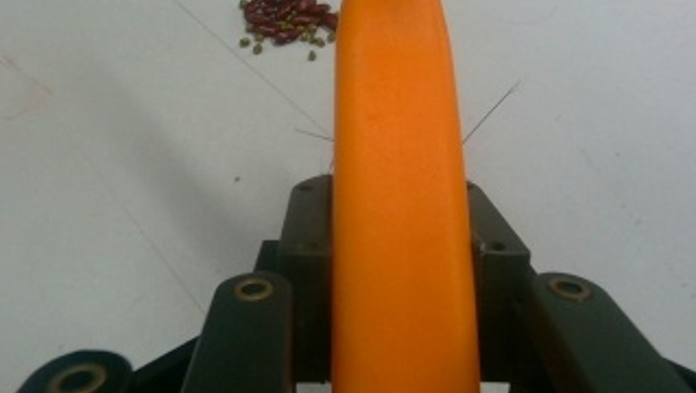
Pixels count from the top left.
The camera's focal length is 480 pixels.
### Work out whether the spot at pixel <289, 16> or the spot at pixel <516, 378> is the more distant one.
the spot at pixel <289, 16>

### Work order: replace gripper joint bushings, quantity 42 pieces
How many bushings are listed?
42 pieces

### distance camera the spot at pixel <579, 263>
around 19.9 centimetres

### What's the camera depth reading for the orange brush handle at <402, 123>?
around 8.5 centimetres

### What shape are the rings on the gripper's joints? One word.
Round

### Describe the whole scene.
A dark gripper with brass-coloured rings at its joints is clamped around a smooth orange object. Behind it is a whitish surface with faint lines and marks. A small heap of dark red and greenish bean-like pieces lies near the top.

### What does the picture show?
A dark robotic gripper holds a long orange object above a pale surface with a small pile of beans on it.

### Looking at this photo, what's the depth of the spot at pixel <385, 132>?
around 8.4 centimetres

